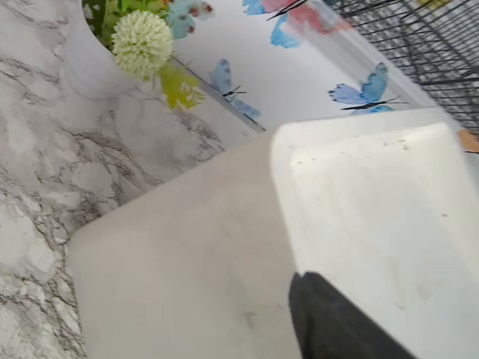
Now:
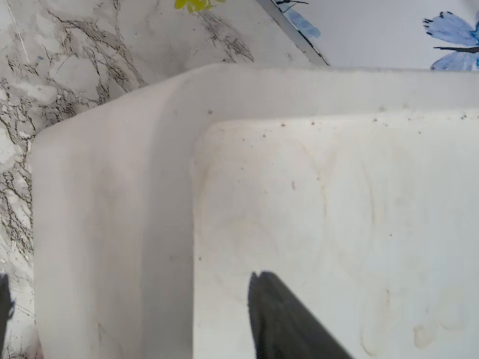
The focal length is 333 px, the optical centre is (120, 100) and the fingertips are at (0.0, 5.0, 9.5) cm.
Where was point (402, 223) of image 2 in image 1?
[382, 216]
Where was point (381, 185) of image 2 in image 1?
[362, 193]
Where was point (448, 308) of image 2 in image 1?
[429, 270]
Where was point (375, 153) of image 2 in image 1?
[350, 173]
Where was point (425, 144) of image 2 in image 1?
[373, 164]
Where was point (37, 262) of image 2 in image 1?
out of view
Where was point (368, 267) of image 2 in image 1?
[376, 248]
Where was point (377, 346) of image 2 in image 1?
[403, 302]
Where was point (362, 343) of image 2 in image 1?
[394, 302]
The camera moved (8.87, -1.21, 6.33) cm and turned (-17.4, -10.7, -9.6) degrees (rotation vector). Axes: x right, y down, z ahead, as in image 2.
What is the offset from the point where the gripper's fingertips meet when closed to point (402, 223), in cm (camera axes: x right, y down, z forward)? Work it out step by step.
Same point in image 1: (382, 216)
Lens distortion: small
With the camera's turn undone = (382, 216) rotated by (17.4, 10.7, 9.6) degrees = (453, 171)
Parallax in y = 171 - 223 = -52 px
Pixels from centre = 171 - 100 = 71 px
Depth = (focal length * move down - pixels from centre * move ahead) / parallax = (333 * (-1.21) - 71 * 6.33) / (-52) = (-402.93 - 449.43) / (-52) = -852.36 / (-52) = 16.4 cm
Right of the camera ~ 13.9 cm
Down from the camera ~ 5.7 cm
Offset = (right, down, depth) - fingertips = (13.9, 5.7, 16.4) - (0.0, 5.0, 9.5) = (13.9, 0.7, 6.9) cm
Between the fingers? no
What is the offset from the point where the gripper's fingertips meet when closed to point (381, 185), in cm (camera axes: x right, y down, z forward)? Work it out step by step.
Same point in image 1: (362, 193)
Lens distortion: small
With the camera's turn undone = (362, 193) rotated by (17.4, 10.7, 9.6) degrees = (440, 144)
Parallax in x = 440 - 381 = 59 px
Pixels from centre = 440 - 120 = 320 px
Depth = (focal length * move right - pixels from centre * move ahead) / parallax = (333 * 8.87 - 320 * 6.33) / 59 = (2953.71 - 2025.6) / 59 = 928.11 / 59 = 15.7 cm
Right of the camera ~ 12.3 cm
Down from the camera ~ 3.8 cm
Offset = (right, down, depth) - fingertips = (12.3, 3.8, 15.7) - (0.0, 5.0, 9.5) = (12.3, -1.2, 6.2) cm
Between the fingers? no
